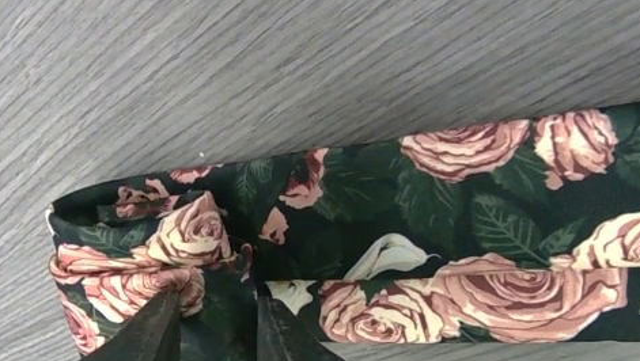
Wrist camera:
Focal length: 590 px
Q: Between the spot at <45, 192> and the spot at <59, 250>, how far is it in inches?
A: 1.7 inches
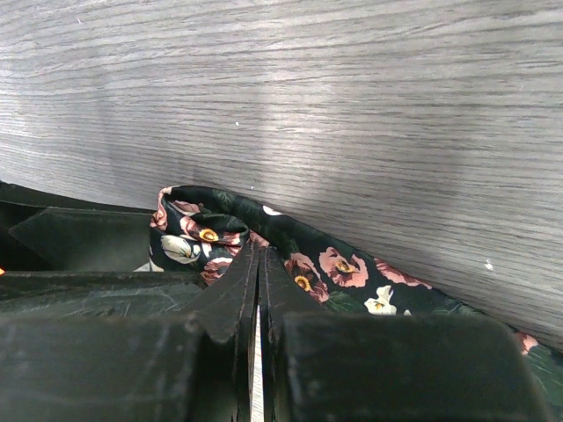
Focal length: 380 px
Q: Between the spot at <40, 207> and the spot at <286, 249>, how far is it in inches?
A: 4.0 inches
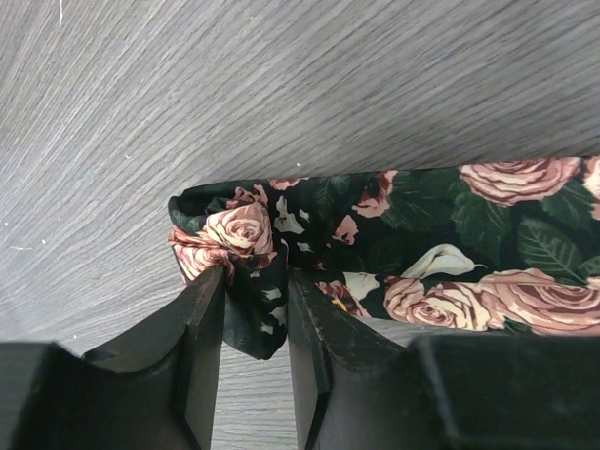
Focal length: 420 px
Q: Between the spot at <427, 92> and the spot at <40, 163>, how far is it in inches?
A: 9.1 inches
